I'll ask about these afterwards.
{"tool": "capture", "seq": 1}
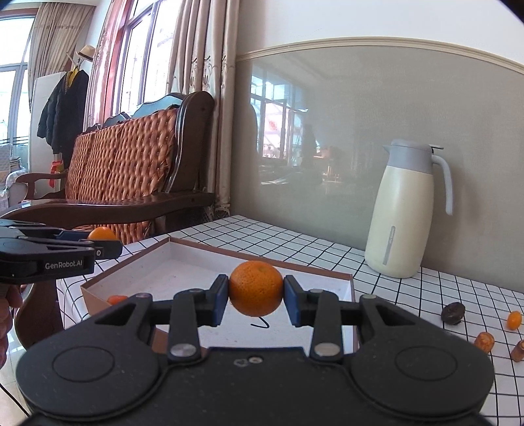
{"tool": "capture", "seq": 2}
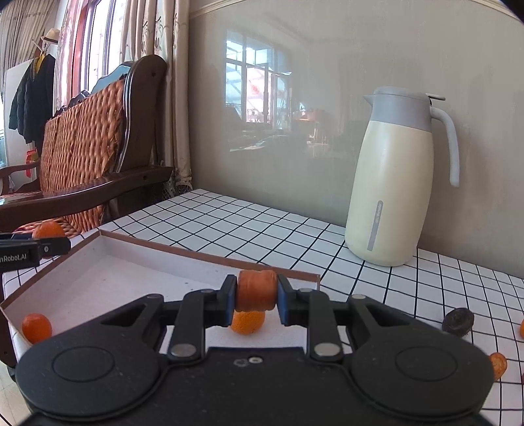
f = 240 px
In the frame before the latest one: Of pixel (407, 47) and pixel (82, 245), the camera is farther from pixel (407, 47).
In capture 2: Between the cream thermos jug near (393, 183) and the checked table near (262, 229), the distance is 24.6 cm.
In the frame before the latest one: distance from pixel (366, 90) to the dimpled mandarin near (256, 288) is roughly 60.1 cm
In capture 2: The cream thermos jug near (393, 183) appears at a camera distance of 29.8 cm.
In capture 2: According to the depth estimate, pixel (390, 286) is 30.1 cm from the camera.
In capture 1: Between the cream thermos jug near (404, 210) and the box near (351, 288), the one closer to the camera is the box.
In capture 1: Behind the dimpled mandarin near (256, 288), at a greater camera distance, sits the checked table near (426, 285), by 26.5 cm.
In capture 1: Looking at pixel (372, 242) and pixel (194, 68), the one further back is pixel (194, 68).
